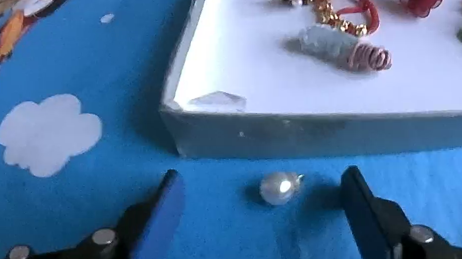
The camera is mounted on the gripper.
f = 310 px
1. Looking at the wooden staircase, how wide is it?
Can't see any wooden staircase.
